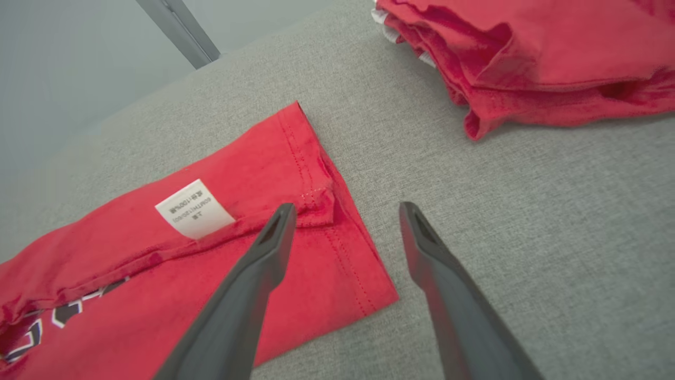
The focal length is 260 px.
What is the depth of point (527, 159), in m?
0.14
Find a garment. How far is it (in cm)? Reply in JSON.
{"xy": [157, 274], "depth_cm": 16.2}
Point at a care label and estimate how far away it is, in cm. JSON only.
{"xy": [194, 208], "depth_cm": 13.7}
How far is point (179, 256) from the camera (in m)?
0.16
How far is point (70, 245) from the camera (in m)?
0.18
